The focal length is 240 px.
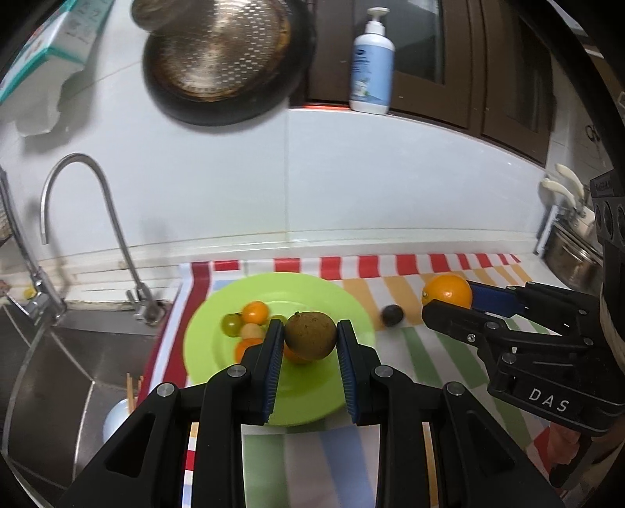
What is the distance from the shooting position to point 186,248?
0.348m

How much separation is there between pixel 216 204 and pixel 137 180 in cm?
13.6

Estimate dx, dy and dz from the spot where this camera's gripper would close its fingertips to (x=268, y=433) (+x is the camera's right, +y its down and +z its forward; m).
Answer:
(-0.038, 0.120, 0.048)

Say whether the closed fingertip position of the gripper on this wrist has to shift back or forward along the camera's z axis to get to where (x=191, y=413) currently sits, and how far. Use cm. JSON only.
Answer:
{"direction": "back", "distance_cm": 6.5}

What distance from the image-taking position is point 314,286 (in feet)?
1.078

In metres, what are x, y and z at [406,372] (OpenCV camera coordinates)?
(0.109, 0.120, 0.235)

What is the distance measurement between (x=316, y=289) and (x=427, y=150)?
27.7 centimetres

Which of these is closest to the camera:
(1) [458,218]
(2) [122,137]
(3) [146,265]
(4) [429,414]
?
(4) [429,414]

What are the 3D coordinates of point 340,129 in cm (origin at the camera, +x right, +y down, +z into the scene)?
(4.2, -18.4, 28.5)

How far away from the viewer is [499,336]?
3.35 inches

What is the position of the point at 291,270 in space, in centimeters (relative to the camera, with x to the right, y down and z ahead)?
(-2.8, 0.8, 37.0)

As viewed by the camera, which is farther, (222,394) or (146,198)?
(146,198)

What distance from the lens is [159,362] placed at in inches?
9.01

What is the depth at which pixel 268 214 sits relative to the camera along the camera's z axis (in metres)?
0.344

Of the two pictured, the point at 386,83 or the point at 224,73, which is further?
the point at 386,83

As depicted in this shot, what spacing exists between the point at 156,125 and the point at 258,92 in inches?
5.96

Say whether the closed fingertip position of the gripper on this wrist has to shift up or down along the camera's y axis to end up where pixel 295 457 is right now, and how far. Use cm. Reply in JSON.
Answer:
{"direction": "down", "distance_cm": 13.3}

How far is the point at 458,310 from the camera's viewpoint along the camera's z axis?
116mm

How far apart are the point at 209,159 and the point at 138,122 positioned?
5.04 inches

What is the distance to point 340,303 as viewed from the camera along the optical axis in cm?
30.4

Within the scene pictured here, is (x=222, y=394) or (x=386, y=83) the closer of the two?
(x=222, y=394)

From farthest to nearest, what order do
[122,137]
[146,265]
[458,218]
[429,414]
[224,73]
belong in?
[458,218]
[146,265]
[122,137]
[224,73]
[429,414]

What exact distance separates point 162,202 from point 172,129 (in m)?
0.110

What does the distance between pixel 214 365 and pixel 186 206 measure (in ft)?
0.747

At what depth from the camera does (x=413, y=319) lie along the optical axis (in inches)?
11.89

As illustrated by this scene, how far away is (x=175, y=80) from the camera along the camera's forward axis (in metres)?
0.180

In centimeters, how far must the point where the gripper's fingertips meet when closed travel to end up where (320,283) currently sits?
20.1
